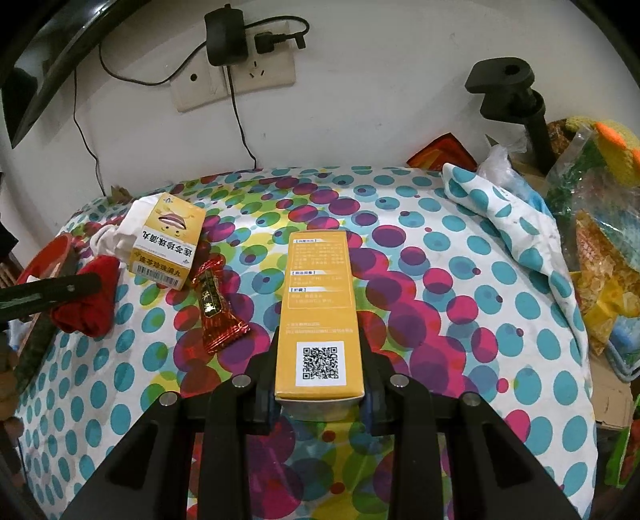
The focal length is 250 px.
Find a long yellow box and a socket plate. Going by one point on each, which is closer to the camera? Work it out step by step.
Long yellow box: at (320, 312), depth ~ 9.2 cm
Socket plate: at (236, 80), depth ~ 16.9 cm
Compare the depths: 9.2 < 16.9
Closer to the camera: long yellow box
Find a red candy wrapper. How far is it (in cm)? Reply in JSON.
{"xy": [218, 310], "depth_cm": 13.6}
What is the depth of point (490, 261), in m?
0.153
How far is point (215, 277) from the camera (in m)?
0.157
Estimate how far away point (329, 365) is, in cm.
7.6
